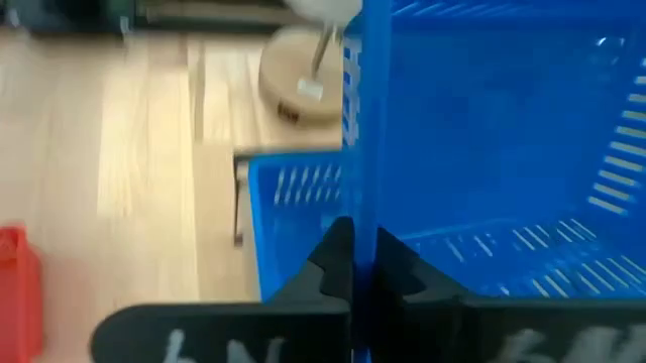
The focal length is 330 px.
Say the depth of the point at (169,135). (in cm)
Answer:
Roughly 38.3 cm
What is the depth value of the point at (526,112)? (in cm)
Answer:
Roughly 20.2 cm
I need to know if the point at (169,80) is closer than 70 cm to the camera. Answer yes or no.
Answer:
Yes
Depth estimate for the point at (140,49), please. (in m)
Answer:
Roughly 0.419 m
